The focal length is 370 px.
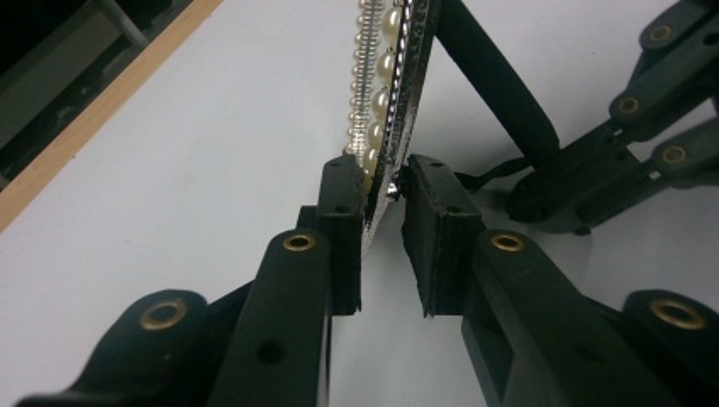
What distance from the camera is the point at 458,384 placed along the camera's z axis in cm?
14.6

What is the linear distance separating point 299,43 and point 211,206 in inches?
6.58

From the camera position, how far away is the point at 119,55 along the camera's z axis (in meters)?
1.474

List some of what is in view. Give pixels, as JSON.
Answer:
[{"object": "pearl headband", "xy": [380, 77]}]

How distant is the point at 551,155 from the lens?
0.130 metres

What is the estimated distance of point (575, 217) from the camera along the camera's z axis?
12.3 centimetres

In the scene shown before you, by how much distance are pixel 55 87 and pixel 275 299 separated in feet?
5.778

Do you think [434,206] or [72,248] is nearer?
[434,206]

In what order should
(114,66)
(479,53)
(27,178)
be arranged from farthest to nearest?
(114,66)
(27,178)
(479,53)

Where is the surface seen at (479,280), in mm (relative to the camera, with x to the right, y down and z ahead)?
(25, 16, 79)

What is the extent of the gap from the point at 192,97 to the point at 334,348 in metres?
0.254

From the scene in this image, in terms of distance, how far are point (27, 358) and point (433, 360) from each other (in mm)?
232

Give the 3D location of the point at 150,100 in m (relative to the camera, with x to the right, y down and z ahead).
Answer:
(-0.191, -0.094, 0.333)

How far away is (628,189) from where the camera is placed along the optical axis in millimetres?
112

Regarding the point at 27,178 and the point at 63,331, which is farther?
the point at 27,178

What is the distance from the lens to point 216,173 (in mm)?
254

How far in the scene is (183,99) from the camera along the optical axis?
1.044ft

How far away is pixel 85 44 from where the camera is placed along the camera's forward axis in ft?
4.564
